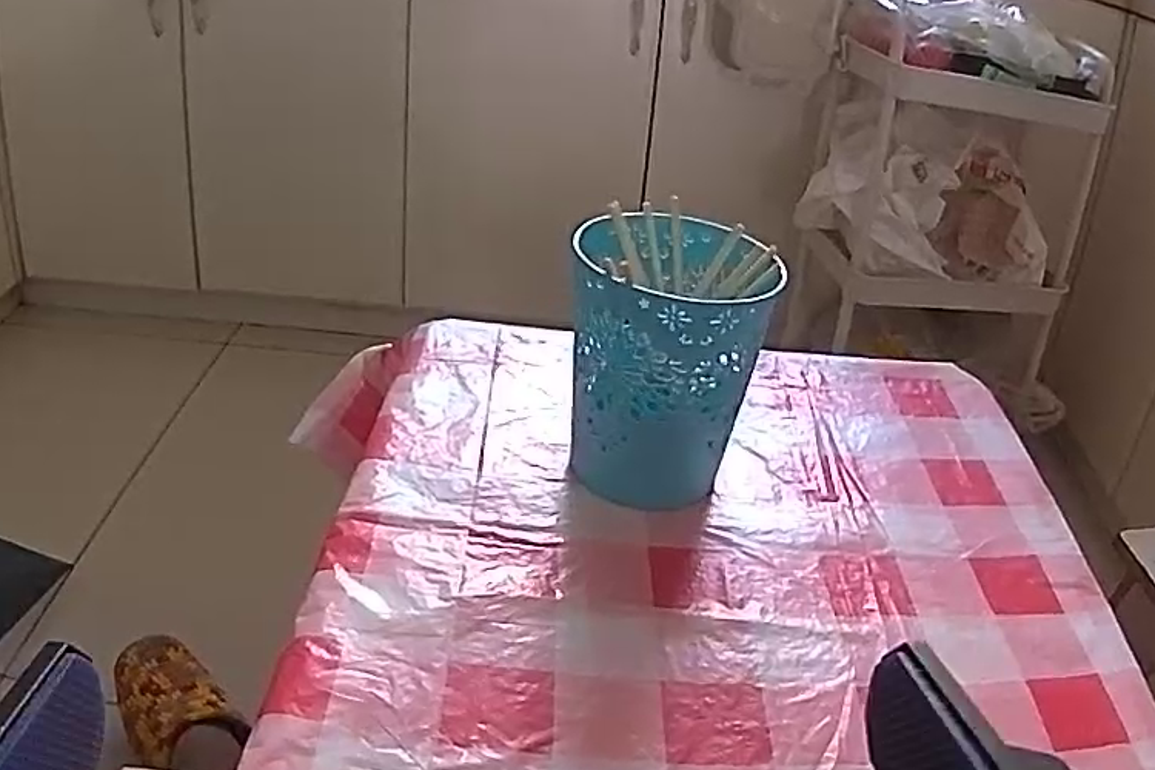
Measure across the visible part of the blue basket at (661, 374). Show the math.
Real size ≈ 10.9 cm
Opposite edges: (576, 352), (746, 393)
Size in the image = √((746 − 576)² + (393 − 352)²) = 175 px
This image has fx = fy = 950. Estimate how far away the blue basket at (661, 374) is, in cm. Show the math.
Distance from the camera = focal length × real size / size in the image = 950 × 10.9 / 175 = 59.2 cm
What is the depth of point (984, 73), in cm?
101.9
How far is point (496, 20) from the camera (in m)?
1.332
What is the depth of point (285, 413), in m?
1.452
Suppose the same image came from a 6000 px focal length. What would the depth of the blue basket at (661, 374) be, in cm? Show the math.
Distance from the camera = focal length × real size / size in the image = 6000 × 10.9 / 175 = 373.7 cm
